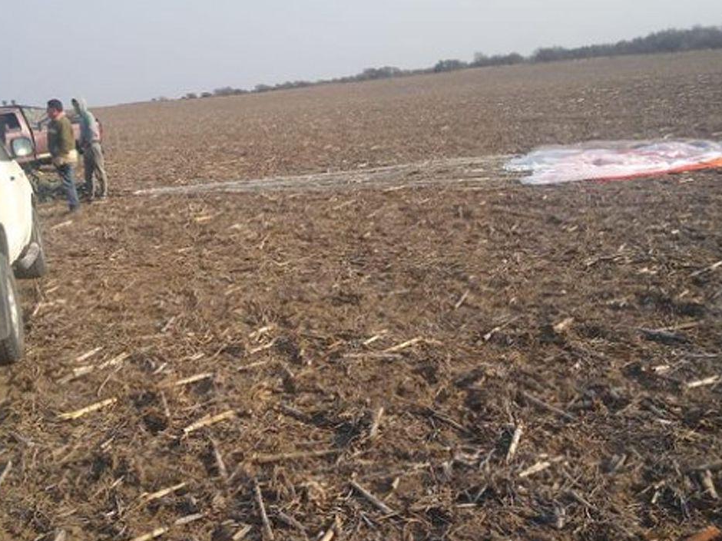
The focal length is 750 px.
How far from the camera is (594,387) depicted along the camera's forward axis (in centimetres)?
445

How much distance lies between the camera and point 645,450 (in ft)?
12.4

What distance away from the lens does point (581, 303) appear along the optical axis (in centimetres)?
589

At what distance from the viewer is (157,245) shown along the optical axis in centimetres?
899

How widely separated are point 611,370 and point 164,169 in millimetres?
14713

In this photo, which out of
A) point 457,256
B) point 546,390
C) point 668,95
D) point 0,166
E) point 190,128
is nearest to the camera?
point 546,390

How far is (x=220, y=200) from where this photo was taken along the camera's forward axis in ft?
38.9

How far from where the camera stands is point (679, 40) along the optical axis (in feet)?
251

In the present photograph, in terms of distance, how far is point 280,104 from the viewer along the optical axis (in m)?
56.0

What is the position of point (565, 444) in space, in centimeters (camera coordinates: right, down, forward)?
(101, 87, 386)

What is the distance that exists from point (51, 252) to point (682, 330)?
703 cm

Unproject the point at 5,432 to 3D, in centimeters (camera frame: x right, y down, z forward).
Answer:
(-205, 94, 420)

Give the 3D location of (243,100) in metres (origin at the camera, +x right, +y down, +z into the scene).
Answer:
(-11.62, -16.71, 73.23)

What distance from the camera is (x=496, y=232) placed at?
8.42 m

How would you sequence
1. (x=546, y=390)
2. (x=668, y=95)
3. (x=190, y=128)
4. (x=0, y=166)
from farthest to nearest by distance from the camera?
(x=190, y=128) > (x=668, y=95) > (x=0, y=166) > (x=546, y=390)

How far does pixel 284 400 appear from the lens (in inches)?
176

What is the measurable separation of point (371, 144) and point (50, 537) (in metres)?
16.9

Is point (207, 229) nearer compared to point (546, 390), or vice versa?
point (546, 390)

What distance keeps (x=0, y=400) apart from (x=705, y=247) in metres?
6.06

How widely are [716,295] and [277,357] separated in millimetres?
3307

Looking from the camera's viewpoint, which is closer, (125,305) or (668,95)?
(125,305)

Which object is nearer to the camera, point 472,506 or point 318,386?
point 472,506

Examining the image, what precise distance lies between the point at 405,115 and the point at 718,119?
14.3 meters
